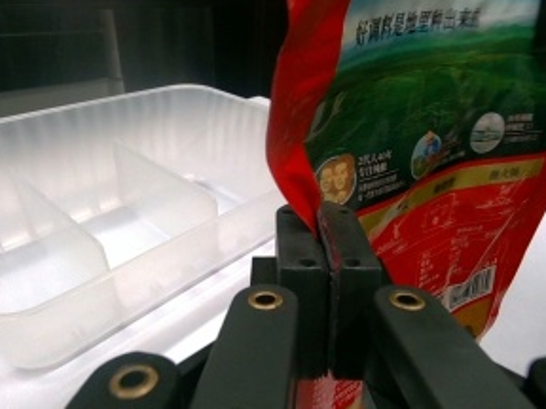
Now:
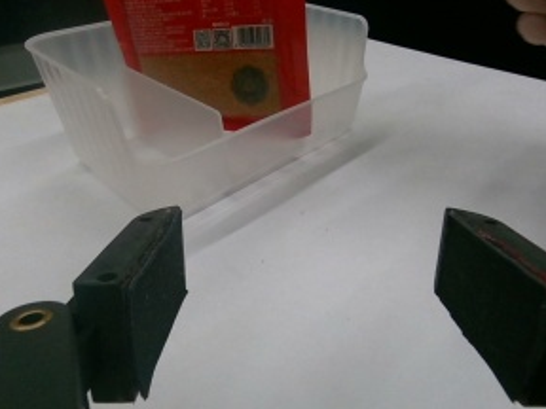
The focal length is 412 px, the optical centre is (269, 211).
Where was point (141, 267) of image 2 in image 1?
on the gripper
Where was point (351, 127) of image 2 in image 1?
hidden
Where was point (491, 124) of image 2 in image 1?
hidden
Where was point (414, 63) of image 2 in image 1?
hidden
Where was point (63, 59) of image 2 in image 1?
out of view
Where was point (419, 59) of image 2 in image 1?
hidden
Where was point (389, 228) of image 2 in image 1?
hidden
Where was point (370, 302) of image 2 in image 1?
out of view
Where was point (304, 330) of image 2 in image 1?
out of view
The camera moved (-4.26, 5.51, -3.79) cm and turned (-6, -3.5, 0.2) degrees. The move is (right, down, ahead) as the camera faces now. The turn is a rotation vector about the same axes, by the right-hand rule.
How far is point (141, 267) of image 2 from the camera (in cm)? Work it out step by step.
Same point in image 1: it moves with the camera, so can't triangulate
Depth by eye ≈ 7.4 cm
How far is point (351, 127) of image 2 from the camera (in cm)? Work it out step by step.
Same point in image 1: hidden, so can't triangulate
Depth by eye ≈ 37.0 cm
